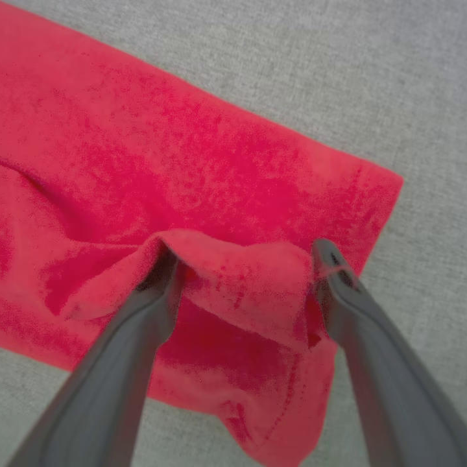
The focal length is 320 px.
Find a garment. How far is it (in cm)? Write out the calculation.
Position in the image: (34, 157)
Endpoints: (19, 352), (141, 61)
Size in pixels = √((141 - 19)² + (352 - 61)²) = 316 px
Real size ≈ 13.8 cm
Distance = focal length × real size / size in pixels = 320 × 13.8 / 316 = 14.0 cm
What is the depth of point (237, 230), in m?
0.136
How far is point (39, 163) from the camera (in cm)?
13.5
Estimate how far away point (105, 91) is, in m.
0.138
